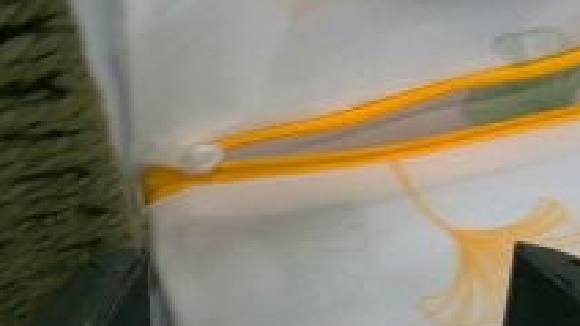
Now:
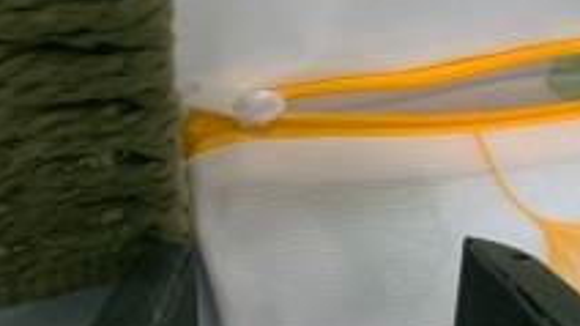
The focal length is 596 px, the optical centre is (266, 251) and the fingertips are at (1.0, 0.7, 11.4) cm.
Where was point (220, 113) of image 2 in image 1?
[170, 167]
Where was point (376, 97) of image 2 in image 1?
[303, 140]
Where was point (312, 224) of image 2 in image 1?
[253, 251]
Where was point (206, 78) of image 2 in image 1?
[159, 138]
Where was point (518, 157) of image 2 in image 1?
[432, 178]
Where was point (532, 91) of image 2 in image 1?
[439, 122]
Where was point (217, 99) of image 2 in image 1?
[167, 155]
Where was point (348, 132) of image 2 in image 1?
[281, 172]
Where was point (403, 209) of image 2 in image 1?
[332, 231]
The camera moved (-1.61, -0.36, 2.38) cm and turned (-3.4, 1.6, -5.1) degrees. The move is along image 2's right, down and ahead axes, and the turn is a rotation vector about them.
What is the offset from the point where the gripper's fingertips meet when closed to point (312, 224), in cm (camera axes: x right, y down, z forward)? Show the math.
In image 1: (253, 251)
Lens distortion: small
With the camera's turn undone = (253, 251) rotated by (3.4, -1.6, 5.1) degrees = (238, 214)
Disparity in x = 238 − 312 = -74 px
Pixels from centre = 238 − 266 = -28 px
Depth = (focal length × move right − pixels from centre × move ahead) / disparity = (596 × (-1.61) − (-28) × 2.38) / (-74) = (-959.56 − (-66.64)) / (-74) = -892.92 / (-74) = 12.1 cm
Right of the camera = (x − centre x) × depth / focal length = (312 − 266) × 12.1 / 596 = 0.9 cm
Down from the camera = (y − centre y) × depth / focal length = (224 − 251) × 12.1 / 596 = -0.5 cm
From the fingertips = (right, down, depth) − fingertips = (0.9, -0.5, 12.1) − (1.0, 0.7, 11.4) = (-0.1, -1.2, 0.7) cm
Between the fingers? maybe
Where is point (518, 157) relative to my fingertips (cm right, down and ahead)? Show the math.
In image 1: (432, 178)
Lens distortion: small
With the camera's turn undone = (432, 178) rotated by (3.4, -1.6, 5.1) degrees = (423, 157)
Disparity in x = 423 − 518 = -95 px
Pixels from centre = 423 − 266 = 157 px
Depth = (focal length × move right − pixels from centre × move ahead) / disparity = (596 × (-1.61) − 157 × 2.38) / (-95) = (-959.56 − 373.66) / (-95) = -1333.22 / (-95) = 14.0 cm
Right of the camera = (x − centre x) × depth / focal length = (518 − 266) × 14.0 / 596 = 5.9 cm
Down from the camera = (y − centre y) × depth / focal length = (157 − 251) × 14.0 / 596 = -2.2 cm
From the fingertips = (right, down, depth) − fingertips = (5.9, -2.2, 14.0) − (1.0, 0.7, 11.4) = (4.9, -2.9, 2.6) cm
Between the fingers? no
